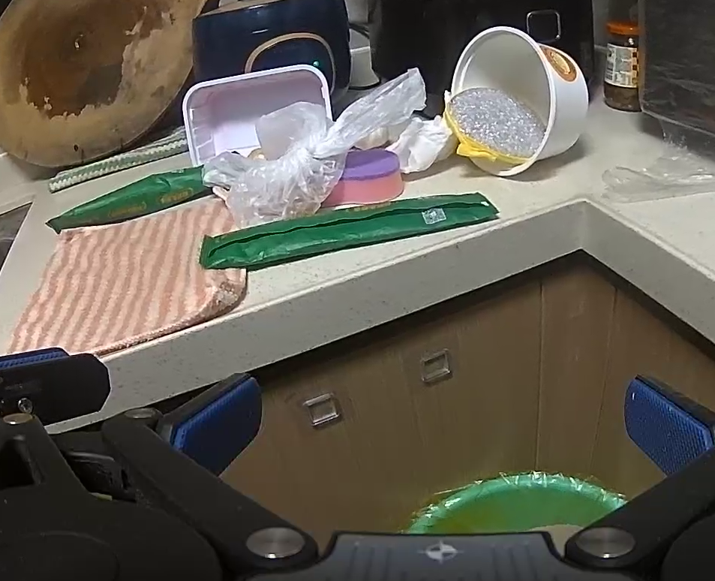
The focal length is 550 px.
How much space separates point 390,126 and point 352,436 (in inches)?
12.39

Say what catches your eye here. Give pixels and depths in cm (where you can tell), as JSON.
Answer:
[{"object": "striped cloth", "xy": [134, 283], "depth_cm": 49.7}, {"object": "green-lined trash bin", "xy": [513, 501], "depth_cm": 67.4}, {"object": "white-pink tray", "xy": [254, 110]}, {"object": "tipped white paper bowl", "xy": [531, 97], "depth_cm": 55.0}, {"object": "pink-purple sponge", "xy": [371, 182], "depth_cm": 54.4}, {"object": "crumpled clear plastic bag", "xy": [299, 163]}]

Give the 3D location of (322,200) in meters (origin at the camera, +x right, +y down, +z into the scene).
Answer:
(-0.035, -0.087, 0.540)

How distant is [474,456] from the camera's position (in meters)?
0.649

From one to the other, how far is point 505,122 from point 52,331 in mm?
497

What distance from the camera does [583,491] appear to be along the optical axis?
0.644m

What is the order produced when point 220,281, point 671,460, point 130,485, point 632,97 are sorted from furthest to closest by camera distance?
1. point 632,97
2. point 220,281
3. point 671,460
4. point 130,485

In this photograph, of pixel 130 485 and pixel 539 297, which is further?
pixel 539 297

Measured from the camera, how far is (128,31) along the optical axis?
0.755 meters

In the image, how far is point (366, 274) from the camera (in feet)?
1.482

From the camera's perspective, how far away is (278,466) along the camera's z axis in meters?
0.550

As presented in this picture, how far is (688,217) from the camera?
1.434 ft

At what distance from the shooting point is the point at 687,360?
0.435 metres

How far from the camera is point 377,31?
75.1 centimetres

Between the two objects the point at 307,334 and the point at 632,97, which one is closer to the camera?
the point at 307,334

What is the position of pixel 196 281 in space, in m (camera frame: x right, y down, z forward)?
(-0.139, -0.006, 0.471)

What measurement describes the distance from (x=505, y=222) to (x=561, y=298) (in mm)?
125

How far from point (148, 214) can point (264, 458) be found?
0.305 metres
